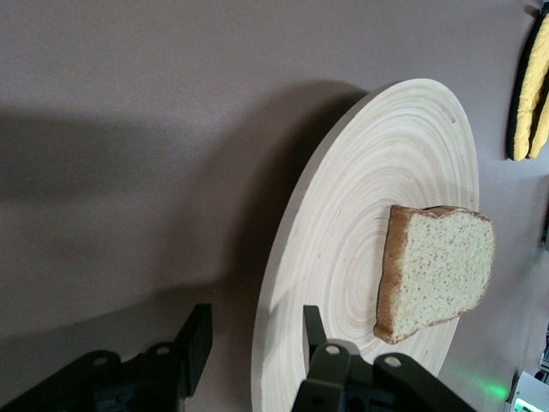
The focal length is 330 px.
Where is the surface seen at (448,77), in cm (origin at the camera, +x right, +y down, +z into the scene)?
(18.3, -14.1, 35.3)

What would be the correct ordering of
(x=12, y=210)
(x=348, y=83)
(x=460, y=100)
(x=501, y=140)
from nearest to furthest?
1. (x=12, y=210)
2. (x=348, y=83)
3. (x=460, y=100)
4. (x=501, y=140)

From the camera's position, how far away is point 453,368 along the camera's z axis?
1.777ft

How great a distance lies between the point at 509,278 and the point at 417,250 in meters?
0.639

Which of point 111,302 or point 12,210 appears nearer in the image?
point 12,210

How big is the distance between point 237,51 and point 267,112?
0.036 m

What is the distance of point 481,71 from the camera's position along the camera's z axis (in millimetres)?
420

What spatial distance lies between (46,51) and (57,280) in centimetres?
8.5

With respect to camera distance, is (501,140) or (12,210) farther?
(501,140)

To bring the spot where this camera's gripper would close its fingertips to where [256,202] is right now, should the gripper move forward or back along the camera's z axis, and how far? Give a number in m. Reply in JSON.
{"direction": "forward", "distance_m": 0.030}

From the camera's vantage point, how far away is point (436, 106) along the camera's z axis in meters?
0.244

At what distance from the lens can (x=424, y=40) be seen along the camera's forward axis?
0.305m

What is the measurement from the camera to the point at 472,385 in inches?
25.77

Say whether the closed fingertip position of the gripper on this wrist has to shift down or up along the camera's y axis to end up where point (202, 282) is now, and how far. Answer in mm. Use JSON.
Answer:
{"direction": "up", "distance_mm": 23}

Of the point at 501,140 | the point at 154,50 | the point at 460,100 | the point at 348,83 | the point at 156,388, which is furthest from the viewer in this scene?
the point at 501,140

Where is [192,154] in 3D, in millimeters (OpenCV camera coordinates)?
(-41, -27, 162)

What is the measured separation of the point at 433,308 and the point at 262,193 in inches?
8.43

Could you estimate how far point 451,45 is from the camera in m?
0.347

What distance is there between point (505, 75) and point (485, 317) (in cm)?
43.9

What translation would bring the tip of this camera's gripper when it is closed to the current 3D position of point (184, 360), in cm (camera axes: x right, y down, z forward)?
(-2.4, -0.8, -4.4)

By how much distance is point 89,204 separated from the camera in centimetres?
13.3

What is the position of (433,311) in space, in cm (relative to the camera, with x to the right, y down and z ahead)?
(14.5, 9.4, 30.7)

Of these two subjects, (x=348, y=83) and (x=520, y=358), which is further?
(x=520, y=358)

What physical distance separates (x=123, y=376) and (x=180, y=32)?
0.140 meters

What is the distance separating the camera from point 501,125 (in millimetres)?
517

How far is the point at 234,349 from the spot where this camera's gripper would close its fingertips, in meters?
0.045

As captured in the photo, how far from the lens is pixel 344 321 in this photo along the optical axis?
0.256 metres
